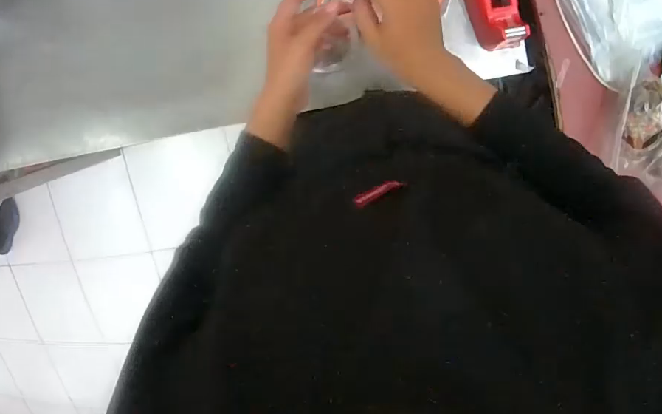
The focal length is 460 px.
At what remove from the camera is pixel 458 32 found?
26.86 inches

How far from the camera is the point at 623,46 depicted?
1.921ft

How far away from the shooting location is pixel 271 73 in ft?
1.44

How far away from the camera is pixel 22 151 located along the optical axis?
760mm

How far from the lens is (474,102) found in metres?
0.41

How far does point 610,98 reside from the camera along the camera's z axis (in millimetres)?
619

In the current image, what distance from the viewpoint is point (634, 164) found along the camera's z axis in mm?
597

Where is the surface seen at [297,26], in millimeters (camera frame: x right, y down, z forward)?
(-33, -181, 432)

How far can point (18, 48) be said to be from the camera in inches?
27.68

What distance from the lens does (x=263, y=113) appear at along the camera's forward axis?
439 mm

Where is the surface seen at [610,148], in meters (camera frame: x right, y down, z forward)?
(0.456, -0.076, 0.636)
